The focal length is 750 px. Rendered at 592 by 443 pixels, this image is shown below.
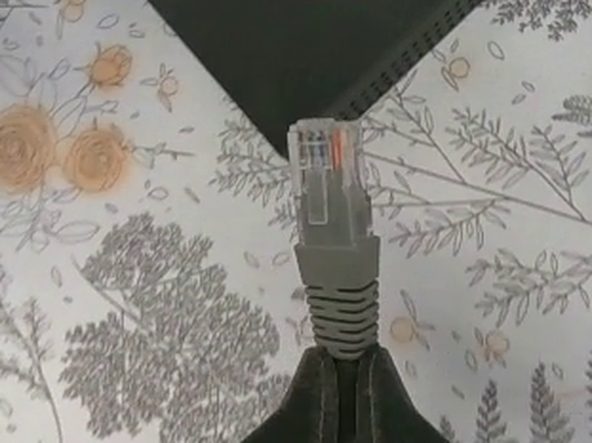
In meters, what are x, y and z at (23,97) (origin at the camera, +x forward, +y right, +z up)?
(0.336, -0.117, 0.053)

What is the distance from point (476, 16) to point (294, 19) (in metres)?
0.066

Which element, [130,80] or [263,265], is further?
[130,80]

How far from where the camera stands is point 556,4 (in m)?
0.261

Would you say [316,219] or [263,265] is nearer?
[316,219]

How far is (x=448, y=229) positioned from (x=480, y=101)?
1.85 inches

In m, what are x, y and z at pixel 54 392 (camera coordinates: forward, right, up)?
(0.311, -0.099, -0.071)

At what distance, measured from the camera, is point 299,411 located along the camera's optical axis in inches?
4.17

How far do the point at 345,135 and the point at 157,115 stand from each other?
201 millimetres

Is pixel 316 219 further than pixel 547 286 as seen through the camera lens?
No

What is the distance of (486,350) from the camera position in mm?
253

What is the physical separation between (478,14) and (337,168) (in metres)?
0.171

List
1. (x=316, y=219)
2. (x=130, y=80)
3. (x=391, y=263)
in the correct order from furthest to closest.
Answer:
1. (x=130, y=80)
2. (x=391, y=263)
3. (x=316, y=219)

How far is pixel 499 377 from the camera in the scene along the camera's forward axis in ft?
0.821

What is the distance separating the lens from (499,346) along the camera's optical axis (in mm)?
252

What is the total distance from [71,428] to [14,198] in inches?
3.98

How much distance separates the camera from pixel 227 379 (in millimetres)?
285

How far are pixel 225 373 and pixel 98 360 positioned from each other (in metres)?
0.057

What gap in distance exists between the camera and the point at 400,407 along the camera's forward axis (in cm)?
10.6

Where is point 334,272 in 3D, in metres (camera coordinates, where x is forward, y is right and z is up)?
(0.130, 0.007, -0.009)

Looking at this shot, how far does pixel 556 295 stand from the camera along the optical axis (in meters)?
0.247

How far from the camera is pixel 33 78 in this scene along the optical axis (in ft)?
1.102

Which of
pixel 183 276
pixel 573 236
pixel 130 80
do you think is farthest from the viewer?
pixel 130 80
